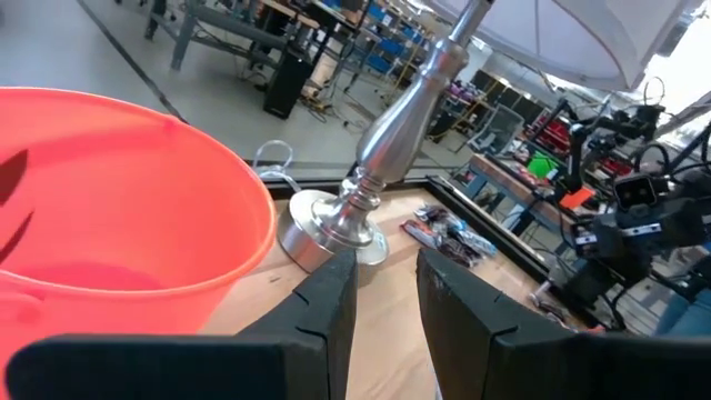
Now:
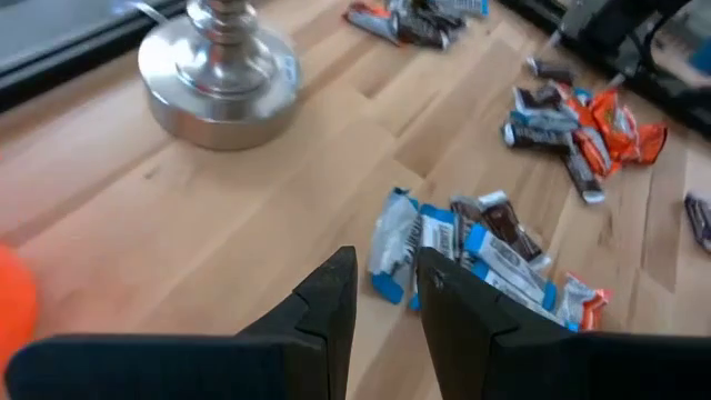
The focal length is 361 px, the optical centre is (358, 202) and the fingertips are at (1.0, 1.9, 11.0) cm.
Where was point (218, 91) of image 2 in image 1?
[335, 234]
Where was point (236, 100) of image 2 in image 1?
[347, 245]
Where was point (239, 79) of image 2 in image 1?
[350, 232]
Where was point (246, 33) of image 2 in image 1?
[370, 207]
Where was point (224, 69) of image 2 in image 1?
[346, 222]
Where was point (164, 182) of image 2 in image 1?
[282, 288]
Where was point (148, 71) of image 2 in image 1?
[294, 210]
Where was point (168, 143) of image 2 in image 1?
[288, 263]
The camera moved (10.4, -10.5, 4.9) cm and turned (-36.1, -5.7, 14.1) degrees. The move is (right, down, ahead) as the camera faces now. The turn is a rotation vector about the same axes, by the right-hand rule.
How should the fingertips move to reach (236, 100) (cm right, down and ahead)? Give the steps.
Match in image 1: (347, 245)
Lens distortion: small
Corrected for the turn = (347, 245) rotated by (36.1, 5.7, -14.1) degrees = (366, -2)
Disparity in x = 366 - 236 = 130 px
Pixels from centre = 366 - 358 = 8 px
Depth = (focal length * move right - pixels from centre * move ahead) / disparity = (361 * 10.4 - 8 * 4.9) / 130 = (3754.4 - 39.2) / 130 = 3715.2 / 130 = 28.6 cm
Right of the camera = (x - centre x) * depth / focal length = (236 - 358) * 28.6 / 361 = -9.7 cm
Down from the camera = (y - centre y) * depth / focal length = (100 - 202) * 28.6 / 361 = -8.1 cm
Offset = (right, down, depth) - fingertips = (-9.7, -8.1, 28.6) - (1.0, 1.9, 11.0) = (-10.7, -10.0, 17.6) cm
Between the fingers? no
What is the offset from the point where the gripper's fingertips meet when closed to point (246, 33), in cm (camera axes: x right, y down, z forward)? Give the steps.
Match in image 1: (370, 207)
Lens distortion: small
Corrected for the turn = (370, 207) rotated by (36.1, 5.7, -14.1) degrees = (382, -62)
Disparity in x = 382 - 246 = 136 px
Pixels from centre = 382 - 358 = 24 px
Depth = (focal length * move right - pixels from centre * move ahead) / disparity = (361 * 10.4 - 24 * 4.9) / 136 = (3754.4 - 117.6) / 136 = 3636.8 / 136 = 26.7 cm
Right of the camera ≈ -8.4 cm
Down from the camera ≈ -12.6 cm
Offset = (right, down, depth) - fingertips = (-8.4, -12.6, 26.7) - (1.0, 1.9, 11.0) = (-9.4, -14.5, 15.7) cm
Between the fingers? no
